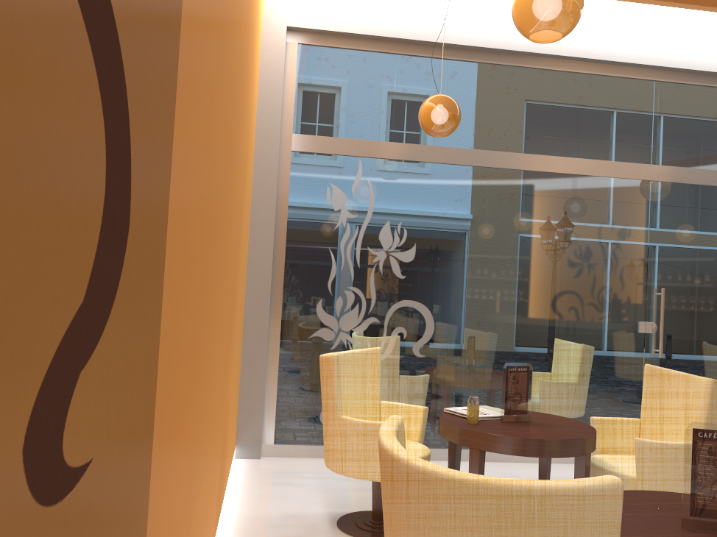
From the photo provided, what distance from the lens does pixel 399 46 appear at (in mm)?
5512

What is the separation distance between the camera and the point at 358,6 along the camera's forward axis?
5.39m

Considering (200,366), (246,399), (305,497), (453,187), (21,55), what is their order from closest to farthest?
(21,55)
(200,366)
(305,497)
(246,399)
(453,187)

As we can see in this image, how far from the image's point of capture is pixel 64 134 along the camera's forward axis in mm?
613

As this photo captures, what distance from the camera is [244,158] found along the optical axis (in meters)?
3.80

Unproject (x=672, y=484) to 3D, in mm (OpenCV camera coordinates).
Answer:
(1640, 1129, 3417)

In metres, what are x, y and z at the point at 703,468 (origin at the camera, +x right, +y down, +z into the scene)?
(1.09, 0.63, 2.06)

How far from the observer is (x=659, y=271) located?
5774 millimetres

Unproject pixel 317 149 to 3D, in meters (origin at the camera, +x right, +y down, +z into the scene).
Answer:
(-0.34, -0.98, 5.39)

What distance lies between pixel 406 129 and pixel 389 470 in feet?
14.0

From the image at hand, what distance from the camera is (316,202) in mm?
5392

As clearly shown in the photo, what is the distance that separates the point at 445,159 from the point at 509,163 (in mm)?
560

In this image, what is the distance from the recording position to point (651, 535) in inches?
78.0

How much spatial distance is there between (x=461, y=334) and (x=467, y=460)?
41.7 inches

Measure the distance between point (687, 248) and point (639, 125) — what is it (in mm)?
1174

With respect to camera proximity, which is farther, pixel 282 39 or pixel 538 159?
pixel 538 159

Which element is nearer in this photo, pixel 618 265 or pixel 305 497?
pixel 305 497

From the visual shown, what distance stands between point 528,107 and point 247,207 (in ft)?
8.70

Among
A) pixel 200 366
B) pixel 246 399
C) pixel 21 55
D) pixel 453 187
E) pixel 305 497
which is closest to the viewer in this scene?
pixel 21 55

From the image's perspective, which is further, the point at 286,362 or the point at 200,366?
the point at 286,362

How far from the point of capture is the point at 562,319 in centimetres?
564

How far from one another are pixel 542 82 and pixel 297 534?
4189mm

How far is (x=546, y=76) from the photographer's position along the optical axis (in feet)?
18.7
